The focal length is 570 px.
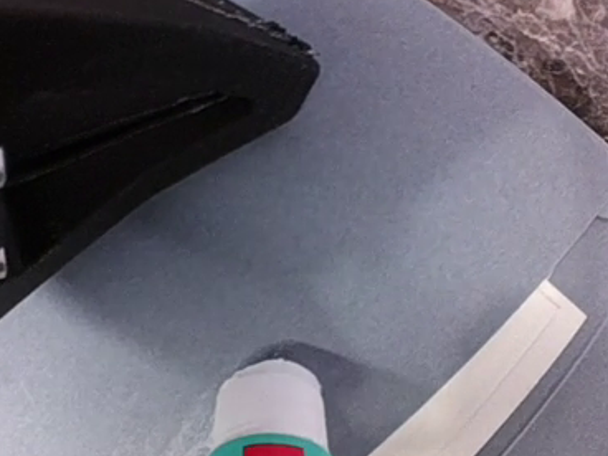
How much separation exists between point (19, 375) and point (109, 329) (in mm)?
27

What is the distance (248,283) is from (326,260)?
1.6 centimetres

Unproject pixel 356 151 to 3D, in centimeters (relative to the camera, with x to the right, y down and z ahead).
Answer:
(1.1, -1.5, 11.3)

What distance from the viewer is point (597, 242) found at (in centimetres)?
11.2

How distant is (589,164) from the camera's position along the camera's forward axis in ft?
0.365

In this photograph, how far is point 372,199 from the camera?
11.3 cm

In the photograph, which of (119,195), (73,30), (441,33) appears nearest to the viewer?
(73,30)

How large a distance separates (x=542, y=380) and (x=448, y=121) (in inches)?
2.32

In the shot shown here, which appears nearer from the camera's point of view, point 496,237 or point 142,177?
point 142,177

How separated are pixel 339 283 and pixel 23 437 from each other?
82mm

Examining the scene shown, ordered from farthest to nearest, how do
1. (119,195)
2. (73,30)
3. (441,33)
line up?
1. (441,33)
2. (119,195)
3. (73,30)

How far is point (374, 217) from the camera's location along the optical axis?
0.113 meters

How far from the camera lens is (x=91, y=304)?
0.375ft

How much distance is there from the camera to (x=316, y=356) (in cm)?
11.3

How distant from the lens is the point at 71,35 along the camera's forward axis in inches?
2.00

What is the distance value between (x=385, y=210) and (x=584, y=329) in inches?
2.04

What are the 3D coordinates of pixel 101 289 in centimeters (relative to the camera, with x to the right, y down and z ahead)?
(-4.3, 1.3, 11.4)

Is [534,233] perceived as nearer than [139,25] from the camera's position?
No

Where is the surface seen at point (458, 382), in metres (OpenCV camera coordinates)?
(0.032, 0.032, 0.113)

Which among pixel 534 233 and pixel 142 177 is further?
pixel 534 233

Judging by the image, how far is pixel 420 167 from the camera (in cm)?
11.3

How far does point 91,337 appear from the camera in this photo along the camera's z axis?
0.115m

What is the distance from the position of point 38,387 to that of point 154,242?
0.146ft
